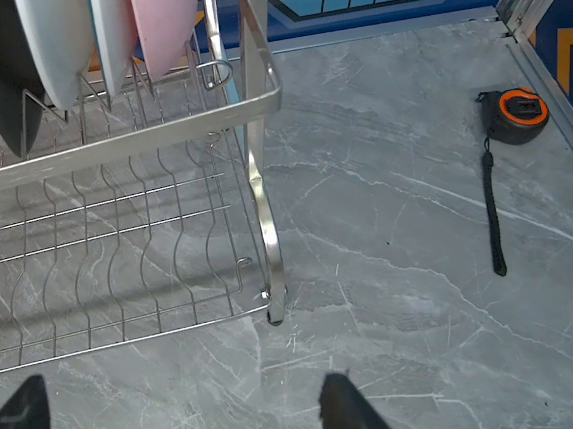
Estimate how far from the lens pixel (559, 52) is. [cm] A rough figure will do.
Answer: Looks like 64 cm.
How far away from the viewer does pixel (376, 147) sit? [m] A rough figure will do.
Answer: Close to 0.54 m.
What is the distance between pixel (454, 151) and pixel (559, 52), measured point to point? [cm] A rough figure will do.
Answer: Roughly 23 cm in a straight line.
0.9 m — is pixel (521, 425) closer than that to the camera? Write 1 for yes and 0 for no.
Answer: 1
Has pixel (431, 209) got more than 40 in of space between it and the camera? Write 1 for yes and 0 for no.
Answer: 0
